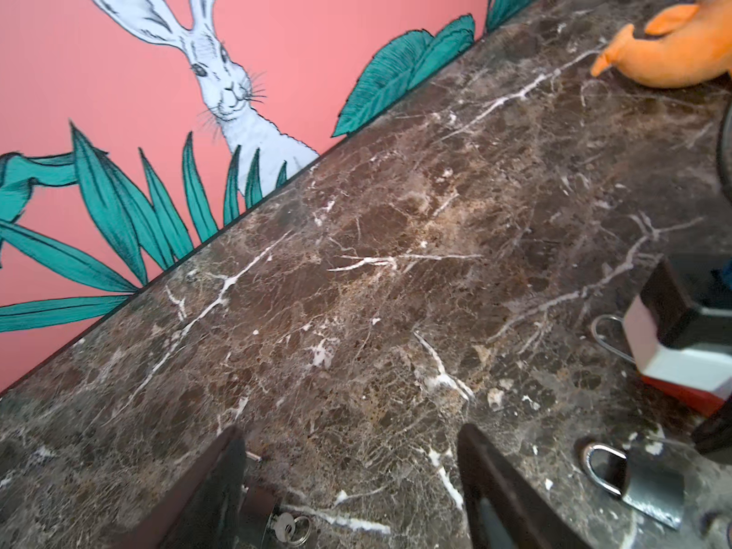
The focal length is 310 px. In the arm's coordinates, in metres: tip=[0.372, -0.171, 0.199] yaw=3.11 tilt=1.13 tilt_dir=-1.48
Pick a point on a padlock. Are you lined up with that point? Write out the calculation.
Padlock: pixel (651, 490)
Where the gripper would land if it went straight down: (407, 485)
Error right in the image ≈ 0.153 m
Error up in the image ≈ -0.007 m
Image right, in the arm's axes = (cos(yaw), sin(yaw)) = (cos(3.11), sin(3.11)) = (-1.000, 0.032)
Image up, in the arm's axes = (-sin(yaw), cos(yaw)) = (-0.032, -1.000)
Move = error right · image right + error up · image up = 0.153 · (-1.000, 0.032) + (-0.007) · (-0.032, -1.000) = (-0.153, 0.012) m
New position = tip + move = (0.372, -0.171) + (-0.153, 0.012) = (0.219, -0.159) m
Length of the move = √((-0.153)² + 0.012²) = 0.153 m
Lined up (within 0.02 m)? 0.153 ≥ 0.02, so no
